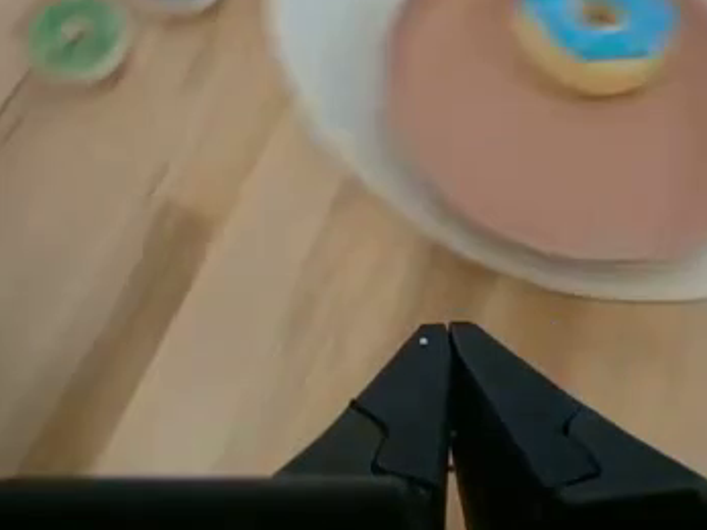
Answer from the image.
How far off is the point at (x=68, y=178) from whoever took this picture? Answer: 32.5 cm
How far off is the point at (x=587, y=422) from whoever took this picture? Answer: 7.0 cm
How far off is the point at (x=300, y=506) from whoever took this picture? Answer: 3.5 cm
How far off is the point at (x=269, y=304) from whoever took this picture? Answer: 30.4 cm
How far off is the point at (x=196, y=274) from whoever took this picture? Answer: 30.8 cm
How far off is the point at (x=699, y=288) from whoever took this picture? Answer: 30.9 cm
